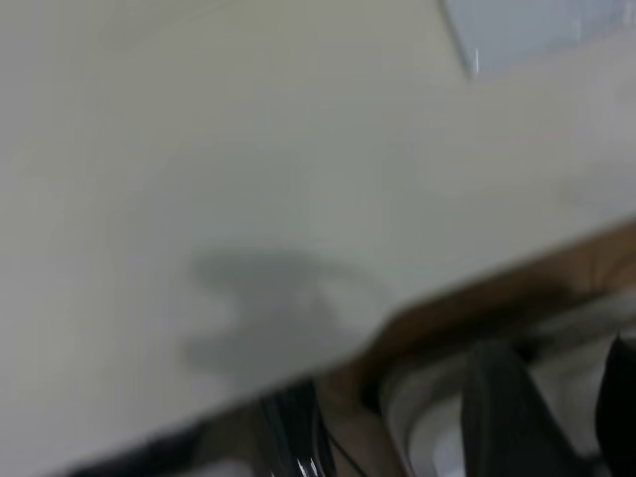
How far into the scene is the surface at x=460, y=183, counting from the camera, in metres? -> About 0.518 metres.
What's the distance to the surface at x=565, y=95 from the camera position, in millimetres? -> About 525 millimetres.
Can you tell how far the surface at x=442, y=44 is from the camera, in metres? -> About 0.517 metres.
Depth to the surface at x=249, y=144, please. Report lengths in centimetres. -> About 50.6 centimetres.
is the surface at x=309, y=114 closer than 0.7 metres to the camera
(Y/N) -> Y.
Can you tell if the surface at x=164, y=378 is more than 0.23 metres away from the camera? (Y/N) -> Y.
